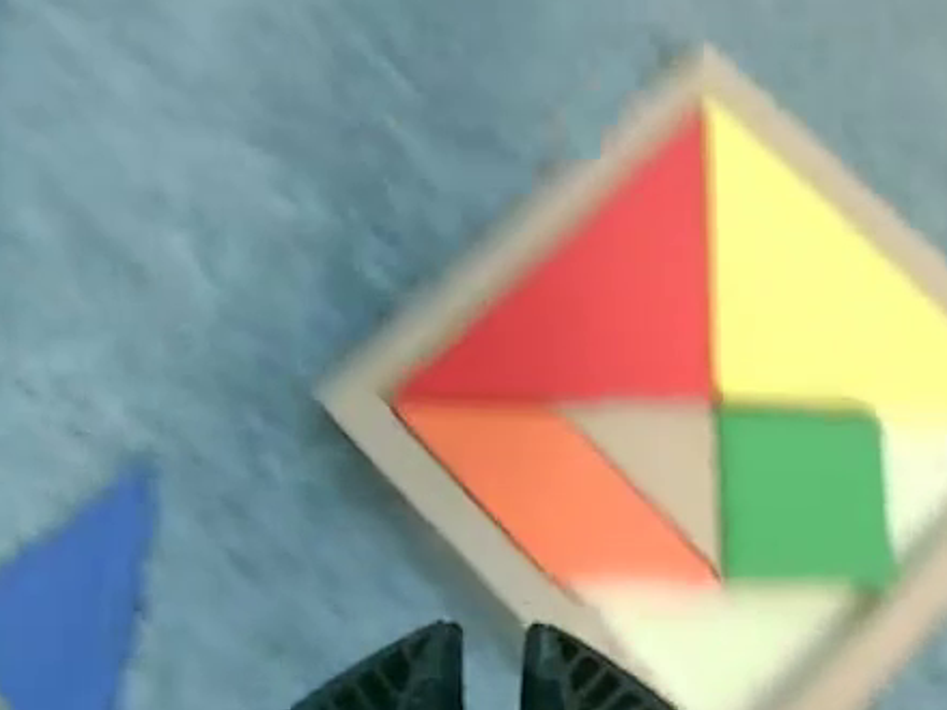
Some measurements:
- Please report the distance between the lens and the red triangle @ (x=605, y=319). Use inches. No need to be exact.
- Approximately 8 in
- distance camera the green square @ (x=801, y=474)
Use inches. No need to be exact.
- Approximately 8 in
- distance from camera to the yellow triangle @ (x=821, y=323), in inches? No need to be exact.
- Approximately 8 in
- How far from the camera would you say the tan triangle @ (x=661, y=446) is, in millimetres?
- Approximately 202 mm
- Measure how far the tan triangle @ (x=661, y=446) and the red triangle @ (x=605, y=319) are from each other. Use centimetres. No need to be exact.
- Approximately 3 cm
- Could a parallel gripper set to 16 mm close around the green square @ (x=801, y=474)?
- No
